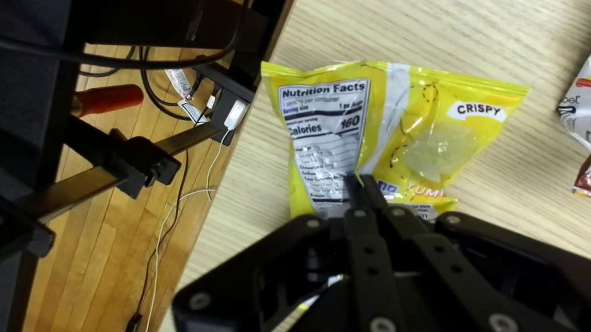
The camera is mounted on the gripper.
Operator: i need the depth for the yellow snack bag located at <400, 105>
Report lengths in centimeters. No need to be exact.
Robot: 16 cm
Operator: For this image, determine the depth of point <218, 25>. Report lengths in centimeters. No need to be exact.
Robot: 53 cm
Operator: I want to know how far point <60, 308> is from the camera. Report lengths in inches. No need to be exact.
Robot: 55 in
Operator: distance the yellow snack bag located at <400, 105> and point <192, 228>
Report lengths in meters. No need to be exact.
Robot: 1.17 m
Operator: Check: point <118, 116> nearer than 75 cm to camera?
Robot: nope
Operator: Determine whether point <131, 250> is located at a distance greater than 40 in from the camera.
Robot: yep
